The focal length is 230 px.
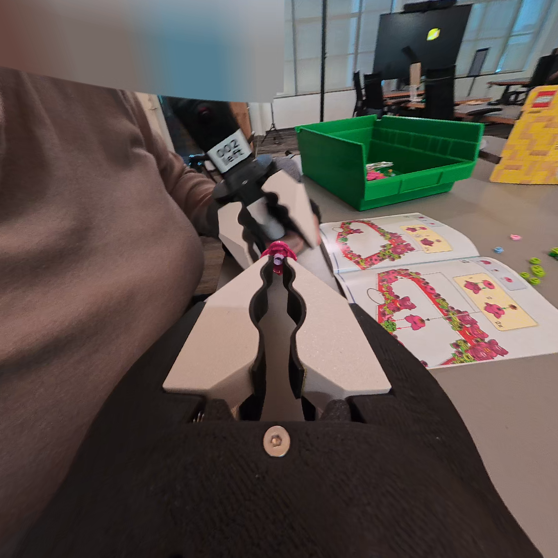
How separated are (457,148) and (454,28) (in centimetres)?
621.0

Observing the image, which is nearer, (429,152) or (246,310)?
(246,310)

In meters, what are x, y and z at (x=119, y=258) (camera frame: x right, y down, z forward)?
(-0.121, -0.016, 0.178)

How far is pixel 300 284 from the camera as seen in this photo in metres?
0.107

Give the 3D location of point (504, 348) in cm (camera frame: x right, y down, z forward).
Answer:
(17.6, 5.4, 18.3)

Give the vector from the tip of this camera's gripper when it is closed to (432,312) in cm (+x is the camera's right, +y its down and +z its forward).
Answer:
(13.9, 4.4, 5.8)

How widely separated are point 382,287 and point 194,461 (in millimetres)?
229

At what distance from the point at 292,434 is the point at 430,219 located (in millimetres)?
391

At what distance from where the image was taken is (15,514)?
107mm

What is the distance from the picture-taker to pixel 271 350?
0.200 m

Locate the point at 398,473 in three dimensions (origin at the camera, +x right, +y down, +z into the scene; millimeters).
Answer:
(23, 38, 45)

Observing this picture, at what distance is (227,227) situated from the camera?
0.194m

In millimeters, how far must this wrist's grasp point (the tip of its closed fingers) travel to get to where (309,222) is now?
33

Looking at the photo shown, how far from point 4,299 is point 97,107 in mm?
177

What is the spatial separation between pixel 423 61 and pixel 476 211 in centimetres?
612.2

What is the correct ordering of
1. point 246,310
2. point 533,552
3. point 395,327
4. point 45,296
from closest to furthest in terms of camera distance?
point 533,552, point 246,310, point 45,296, point 395,327

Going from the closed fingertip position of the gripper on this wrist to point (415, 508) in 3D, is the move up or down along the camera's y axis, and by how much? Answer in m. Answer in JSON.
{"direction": "down", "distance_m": 0.054}

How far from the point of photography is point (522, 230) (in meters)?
0.308

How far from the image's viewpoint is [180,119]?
7.81 inches

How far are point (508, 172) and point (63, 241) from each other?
0.634m

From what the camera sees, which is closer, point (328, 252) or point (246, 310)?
point (246, 310)

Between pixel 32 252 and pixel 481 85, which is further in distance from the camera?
pixel 481 85

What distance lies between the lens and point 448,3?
3.943 meters

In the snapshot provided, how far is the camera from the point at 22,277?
128 millimetres

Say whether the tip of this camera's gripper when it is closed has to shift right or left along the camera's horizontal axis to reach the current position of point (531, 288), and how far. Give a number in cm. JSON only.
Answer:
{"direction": "right", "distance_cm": 23.7}

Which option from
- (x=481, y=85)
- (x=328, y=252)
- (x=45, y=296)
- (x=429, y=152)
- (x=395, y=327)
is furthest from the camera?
(x=481, y=85)

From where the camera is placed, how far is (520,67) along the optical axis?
16.378 ft
